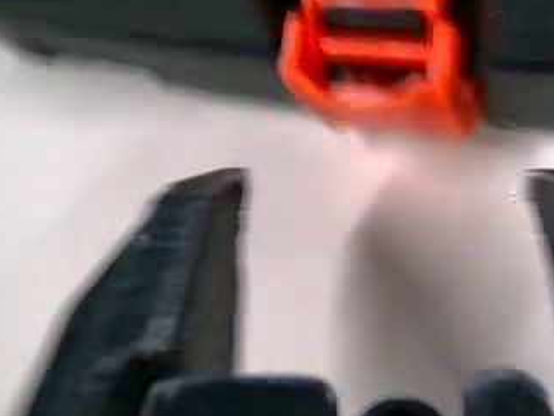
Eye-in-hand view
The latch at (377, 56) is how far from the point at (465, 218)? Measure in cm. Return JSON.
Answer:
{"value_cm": 4}
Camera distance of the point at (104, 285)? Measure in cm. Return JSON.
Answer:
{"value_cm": 7}
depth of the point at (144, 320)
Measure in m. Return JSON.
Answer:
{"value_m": 0.07}
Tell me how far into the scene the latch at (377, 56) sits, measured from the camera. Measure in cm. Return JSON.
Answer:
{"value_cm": 11}
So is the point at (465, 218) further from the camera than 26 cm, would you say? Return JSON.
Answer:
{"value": false}
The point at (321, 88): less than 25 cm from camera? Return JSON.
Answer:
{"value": true}
